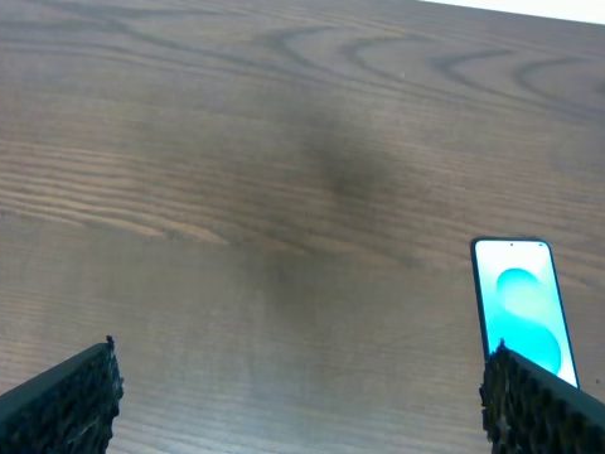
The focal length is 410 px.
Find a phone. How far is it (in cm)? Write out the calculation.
Position in the image: (521, 309)
Edge pixels: (479, 318), (563, 307)
Apparent size = sqrt((563 - 479)^2 + (318 - 307)^2) = 85 px
True size: about 7.8 cm
Depth = focal length * true size / apparent size = 410 * 7.8 / 85 = 37.6 cm
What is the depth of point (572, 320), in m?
0.372
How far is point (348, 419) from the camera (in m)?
0.333
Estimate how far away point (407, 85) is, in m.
0.463
